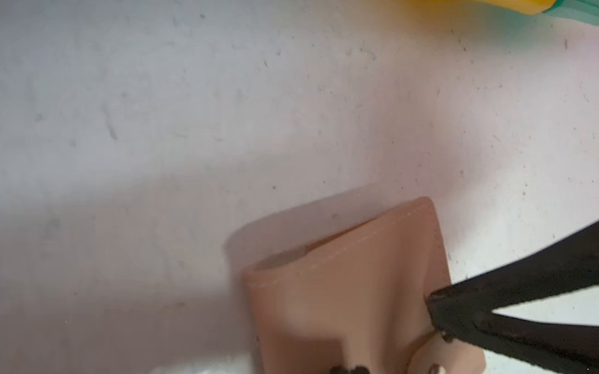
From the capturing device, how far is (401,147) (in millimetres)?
134

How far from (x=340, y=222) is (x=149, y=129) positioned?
5.8 cm

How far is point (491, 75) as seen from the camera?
180mm

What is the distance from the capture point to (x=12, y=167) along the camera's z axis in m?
0.072

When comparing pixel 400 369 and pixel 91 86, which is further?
pixel 400 369

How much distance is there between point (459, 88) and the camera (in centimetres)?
16.1

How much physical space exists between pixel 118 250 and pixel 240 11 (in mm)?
62

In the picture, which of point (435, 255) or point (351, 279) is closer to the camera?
point (351, 279)

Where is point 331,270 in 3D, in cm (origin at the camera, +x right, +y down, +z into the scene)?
(0.9, 2.1, 10.2)

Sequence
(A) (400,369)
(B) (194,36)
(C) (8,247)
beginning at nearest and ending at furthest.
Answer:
(C) (8,247) < (B) (194,36) < (A) (400,369)

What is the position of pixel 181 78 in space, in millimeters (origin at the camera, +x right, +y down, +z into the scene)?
(-27, -24, 90)

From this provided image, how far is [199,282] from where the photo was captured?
0.295ft

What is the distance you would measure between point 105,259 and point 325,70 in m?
0.076

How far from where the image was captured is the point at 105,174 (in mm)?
80

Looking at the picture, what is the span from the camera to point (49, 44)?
7.6cm

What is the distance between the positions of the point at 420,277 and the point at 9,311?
0.351ft

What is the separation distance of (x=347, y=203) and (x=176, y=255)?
0.172ft

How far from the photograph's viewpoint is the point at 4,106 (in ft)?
0.238

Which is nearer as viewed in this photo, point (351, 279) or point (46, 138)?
point (46, 138)

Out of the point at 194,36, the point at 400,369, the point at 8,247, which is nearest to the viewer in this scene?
the point at 8,247

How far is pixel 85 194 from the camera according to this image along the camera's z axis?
0.078m

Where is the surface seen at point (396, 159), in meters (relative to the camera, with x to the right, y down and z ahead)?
(0.036, -0.009, 0.131)
